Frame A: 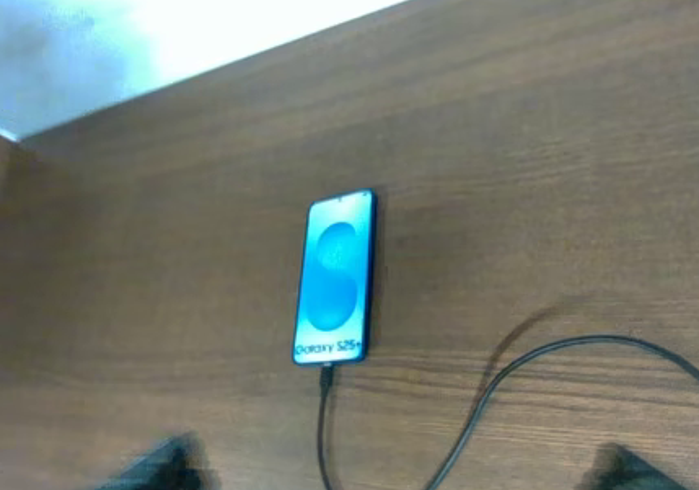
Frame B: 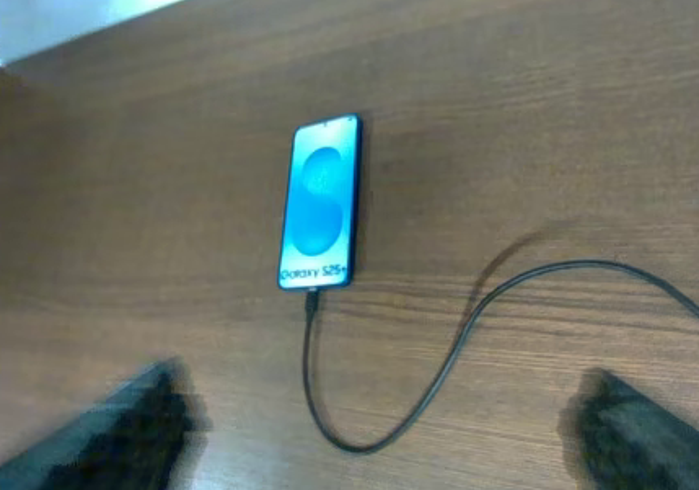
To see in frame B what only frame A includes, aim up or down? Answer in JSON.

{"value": "up"}

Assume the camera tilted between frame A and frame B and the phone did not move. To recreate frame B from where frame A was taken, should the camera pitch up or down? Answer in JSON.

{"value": "down"}

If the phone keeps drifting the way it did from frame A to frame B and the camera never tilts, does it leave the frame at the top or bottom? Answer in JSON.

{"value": "top"}

